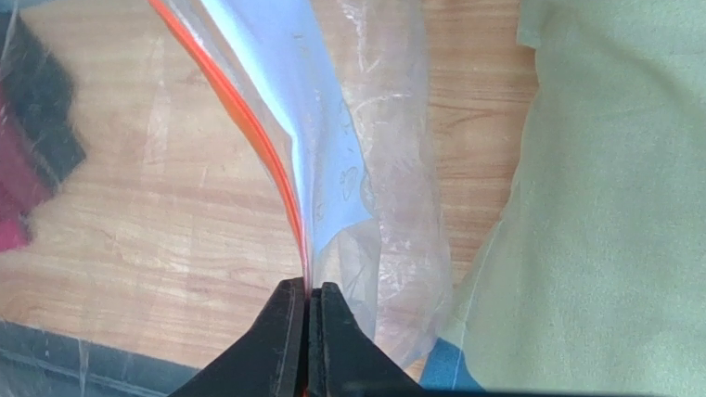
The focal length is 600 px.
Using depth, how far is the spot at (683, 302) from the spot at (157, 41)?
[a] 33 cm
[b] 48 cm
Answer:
a
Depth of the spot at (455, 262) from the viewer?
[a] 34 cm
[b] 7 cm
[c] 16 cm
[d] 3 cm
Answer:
a
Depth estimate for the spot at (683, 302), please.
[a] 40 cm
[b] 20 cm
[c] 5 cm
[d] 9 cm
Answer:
b
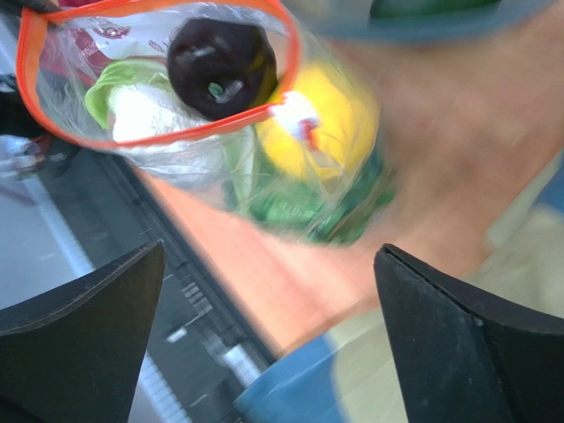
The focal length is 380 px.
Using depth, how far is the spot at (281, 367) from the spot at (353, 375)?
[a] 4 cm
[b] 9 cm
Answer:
b
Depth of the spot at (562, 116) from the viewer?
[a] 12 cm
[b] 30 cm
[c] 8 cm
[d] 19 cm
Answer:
b
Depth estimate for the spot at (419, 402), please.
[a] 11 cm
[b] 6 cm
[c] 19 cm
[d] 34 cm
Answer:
a
